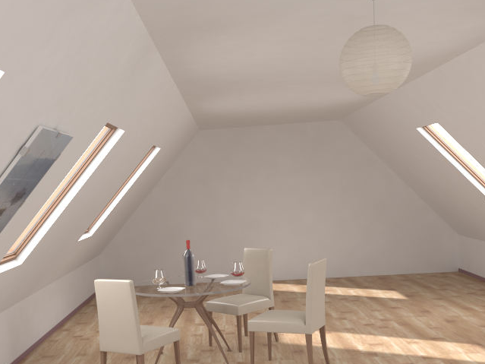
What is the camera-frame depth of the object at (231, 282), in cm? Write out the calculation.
Opposite edges: (220, 282), (245, 282)
True size parallel to the image plane ≈ 24.2 cm
Apparent size = 245 - 220 = 25 px
Focal length ≈ 670 px
Distance from the camera = focal length · true size / apparent size = 670 · 24.2 / 25 = 648.6 cm
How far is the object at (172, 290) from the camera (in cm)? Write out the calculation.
Opposite edges: (157, 289), (183, 289)
True size parallel to the image plane ≈ 23.6 cm
Apparent size = 183 - 157 = 26 px
Distance from the camera = focal length · true size / apparent size = 670 · 23.6 / 26 = 608.2 cm
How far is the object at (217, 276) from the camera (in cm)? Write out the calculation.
Opposite edges: (203, 277), (228, 275)
True size parallel to the image plane ≈ 24.9 cm
Apparent size = √((228 - 203)² + (277 - 275)²) = 25 px
Distance from the camera = focal length · true size / apparent size = 670 · 24.9 / 25 = 667.3 cm
